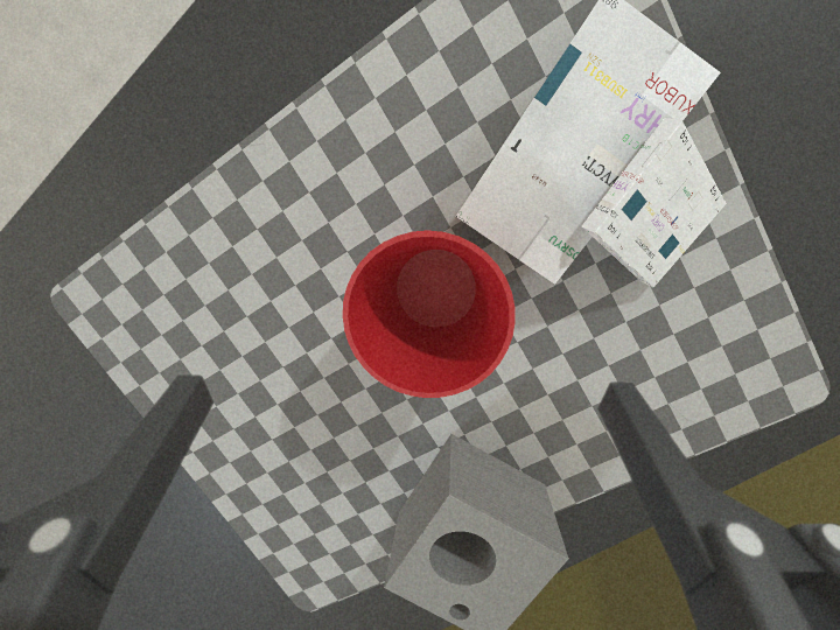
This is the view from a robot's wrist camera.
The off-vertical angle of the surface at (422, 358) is 9°.
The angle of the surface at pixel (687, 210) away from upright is 55°.
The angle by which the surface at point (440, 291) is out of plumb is 90°.
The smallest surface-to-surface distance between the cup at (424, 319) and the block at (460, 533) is 7.8 cm.
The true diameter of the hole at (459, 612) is 1.5 cm.
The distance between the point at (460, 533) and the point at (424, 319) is 17.5 cm.
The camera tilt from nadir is 16°.
